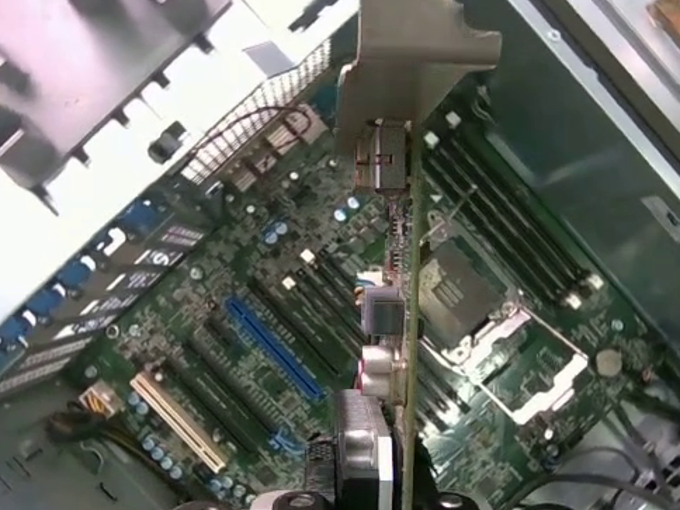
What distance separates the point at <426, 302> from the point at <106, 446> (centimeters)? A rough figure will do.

24 centimeters

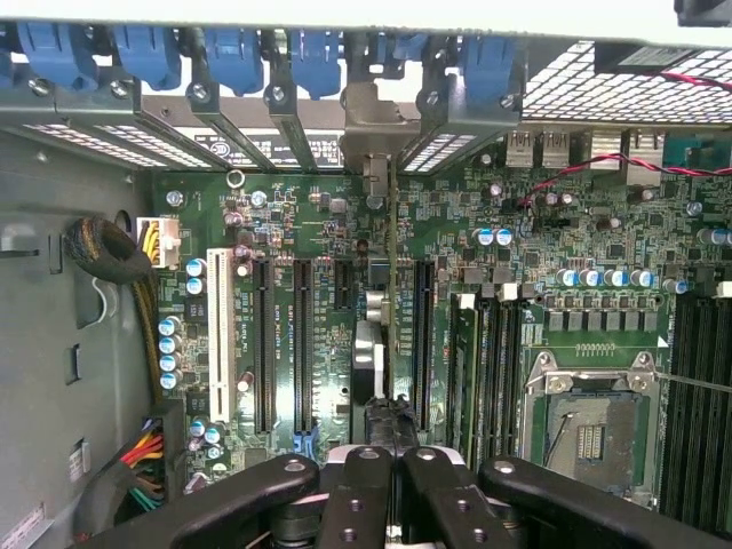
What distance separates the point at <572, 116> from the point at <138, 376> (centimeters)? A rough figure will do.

23 centimeters

